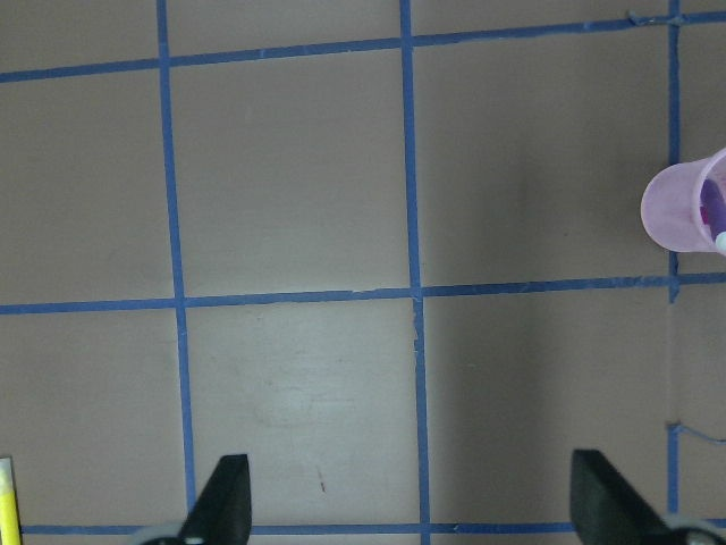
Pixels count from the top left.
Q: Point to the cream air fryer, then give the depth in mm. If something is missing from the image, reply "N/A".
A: N/A
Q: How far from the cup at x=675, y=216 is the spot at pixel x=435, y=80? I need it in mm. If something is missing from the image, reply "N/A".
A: Somewhere around 244 mm.
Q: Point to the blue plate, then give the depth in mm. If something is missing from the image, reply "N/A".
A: N/A
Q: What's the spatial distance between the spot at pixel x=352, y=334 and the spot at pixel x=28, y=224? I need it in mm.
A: Just about 356 mm.
